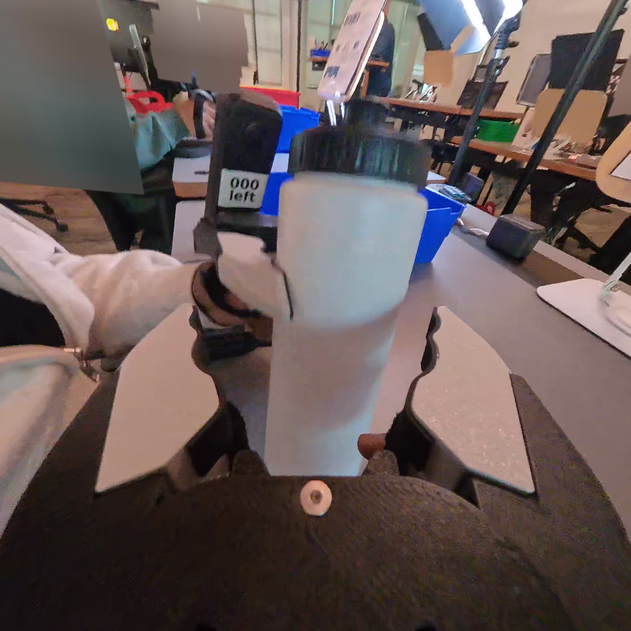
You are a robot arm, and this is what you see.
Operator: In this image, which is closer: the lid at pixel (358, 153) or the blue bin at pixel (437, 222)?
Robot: The lid
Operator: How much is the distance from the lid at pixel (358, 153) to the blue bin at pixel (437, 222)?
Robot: 14.3 inches
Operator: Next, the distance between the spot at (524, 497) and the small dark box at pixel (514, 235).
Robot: 23.2 inches
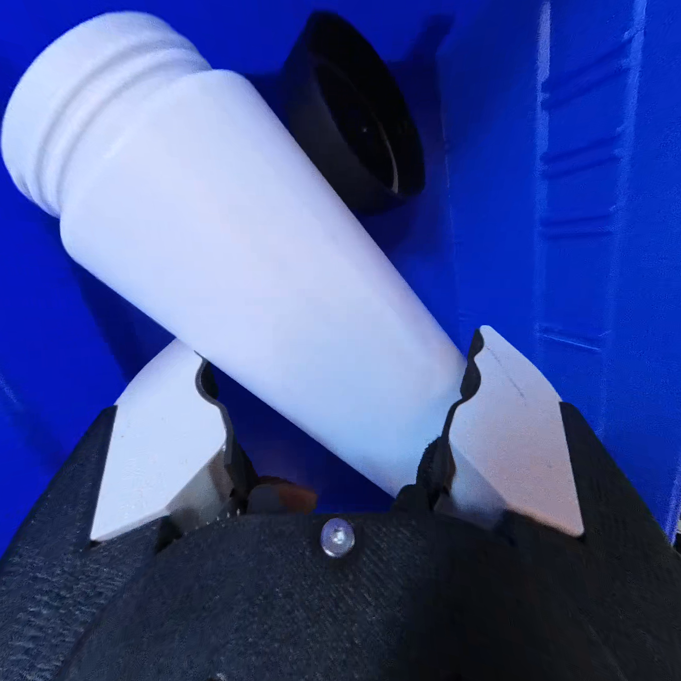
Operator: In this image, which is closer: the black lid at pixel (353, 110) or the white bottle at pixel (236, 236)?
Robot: The white bottle
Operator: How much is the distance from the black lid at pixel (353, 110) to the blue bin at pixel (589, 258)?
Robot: 4.4 inches
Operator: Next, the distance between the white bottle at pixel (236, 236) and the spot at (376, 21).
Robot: 4.3 inches
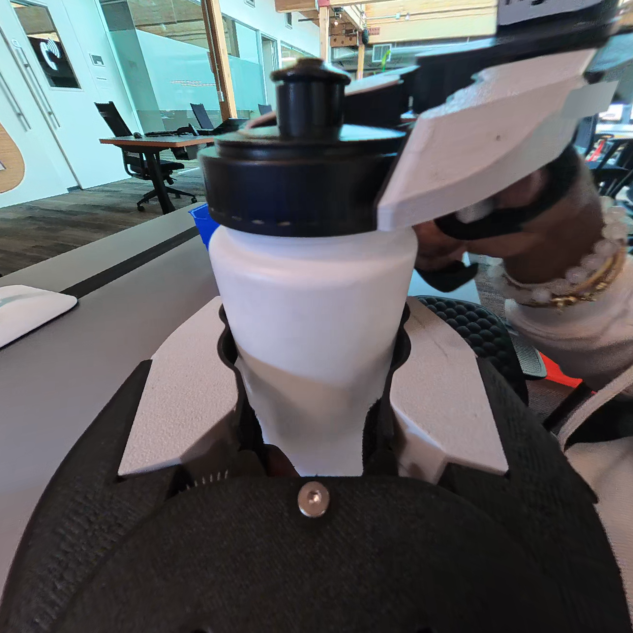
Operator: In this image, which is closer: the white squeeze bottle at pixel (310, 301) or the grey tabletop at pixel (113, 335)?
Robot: The white squeeze bottle
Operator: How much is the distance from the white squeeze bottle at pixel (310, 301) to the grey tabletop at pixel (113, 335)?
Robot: 14.2 inches
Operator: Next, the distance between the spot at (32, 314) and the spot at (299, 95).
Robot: 19.0 inches
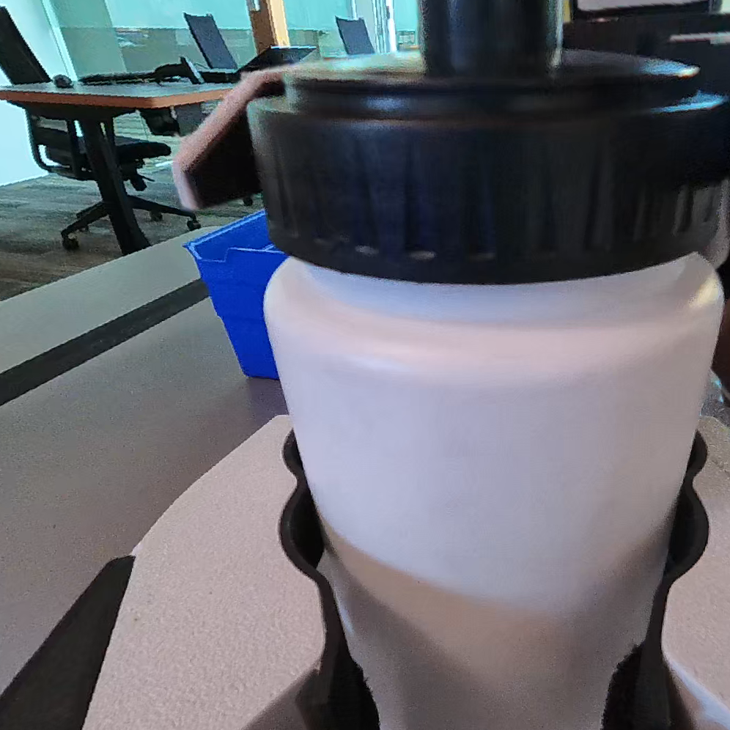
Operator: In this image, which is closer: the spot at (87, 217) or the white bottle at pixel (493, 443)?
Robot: The white bottle at pixel (493, 443)
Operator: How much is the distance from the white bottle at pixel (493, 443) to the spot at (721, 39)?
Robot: 2.5 inches
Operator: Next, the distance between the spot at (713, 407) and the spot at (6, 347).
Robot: 22.7 inches
